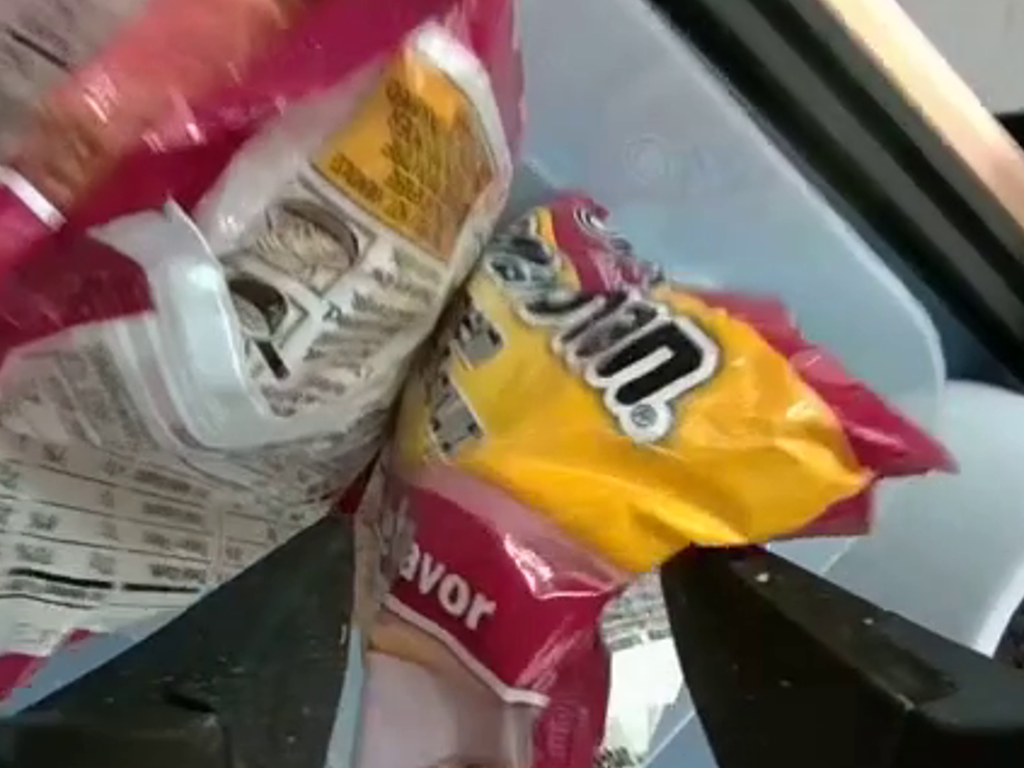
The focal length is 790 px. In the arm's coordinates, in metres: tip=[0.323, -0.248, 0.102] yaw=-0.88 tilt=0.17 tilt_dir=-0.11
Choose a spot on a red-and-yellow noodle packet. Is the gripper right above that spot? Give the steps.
Red-and-yellow noodle packet: at (654, 415)
Where the gripper would land: (528, 554)
Error right in the image ≈ 0.012 m
Error up in the image ≈ 0.022 m
Image right, in the arm's axes = (cos(yaw), sin(yaw)) = (cos(-0.88), sin(-0.88)) = (0.637, -0.771)
Image up, in the arm's axes = (-sin(yaw), cos(yaw)) = (0.771, 0.637)
Move = error right × image right + error up × image up = 0.012 × (0.637, -0.771) + 0.022 × (0.771, 0.637) = (0.025, 0.005) m
New position = tip + move = (0.323, -0.248) + (0.025, 0.005) = (0.348, -0.243) m
Length of the move = √(0.025² + 0.005²) = 0.025 m
Lined up (within 0.02 m)? 0.025 ≥ 0.02, so no
